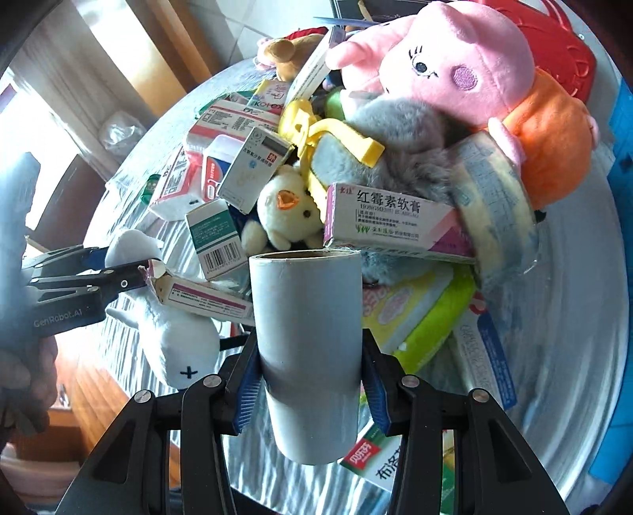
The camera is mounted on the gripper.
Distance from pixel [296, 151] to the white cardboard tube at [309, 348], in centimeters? 16.5cm
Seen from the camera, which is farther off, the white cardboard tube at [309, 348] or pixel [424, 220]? pixel [424, 220]
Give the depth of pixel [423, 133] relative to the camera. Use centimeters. 12.1cm
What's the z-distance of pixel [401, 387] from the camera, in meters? 0.073m
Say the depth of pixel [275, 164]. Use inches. 6.2in
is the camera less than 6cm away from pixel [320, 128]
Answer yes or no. no
